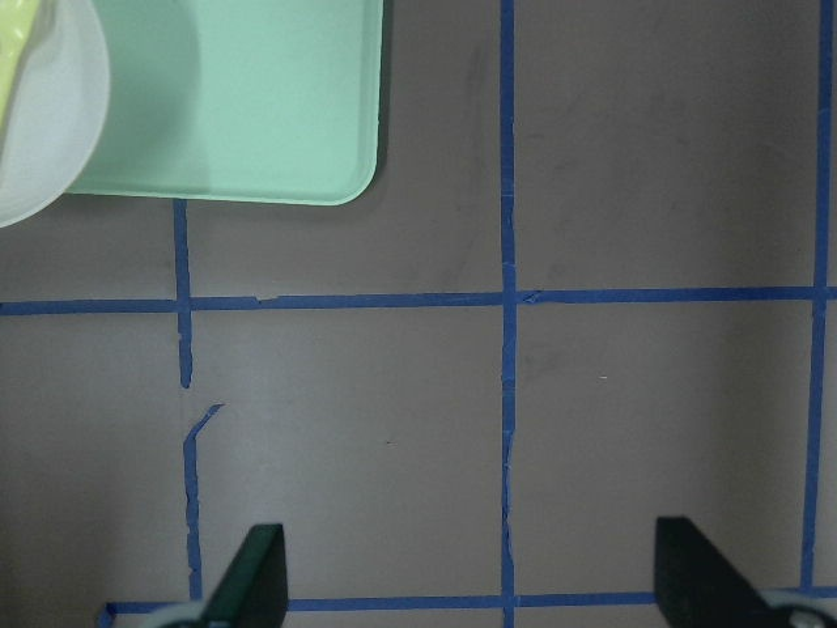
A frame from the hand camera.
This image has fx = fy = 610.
Getting the TCP in line with the plate @ column 59, row 98 takes 27.7 centimetres to the left and 18.5 centimetres up.
For the fingertips to be even with the plate @ column 59, row 98, the arm must advance 29.5 centimetres.
